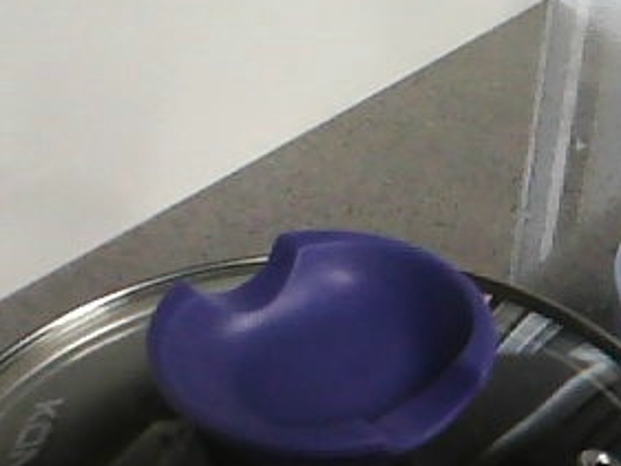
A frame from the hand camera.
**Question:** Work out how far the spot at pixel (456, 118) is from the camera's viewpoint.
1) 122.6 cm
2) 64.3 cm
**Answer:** 2

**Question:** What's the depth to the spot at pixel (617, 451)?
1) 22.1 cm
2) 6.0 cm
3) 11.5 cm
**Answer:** 1

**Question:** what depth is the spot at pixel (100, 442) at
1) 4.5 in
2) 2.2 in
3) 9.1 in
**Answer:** 3

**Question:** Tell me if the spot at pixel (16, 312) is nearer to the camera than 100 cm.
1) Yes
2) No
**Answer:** 1

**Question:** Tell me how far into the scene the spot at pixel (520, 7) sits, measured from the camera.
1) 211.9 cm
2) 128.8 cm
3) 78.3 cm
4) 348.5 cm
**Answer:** 3

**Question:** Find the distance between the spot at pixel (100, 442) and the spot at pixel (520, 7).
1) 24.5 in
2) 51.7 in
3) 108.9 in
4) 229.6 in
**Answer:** 1

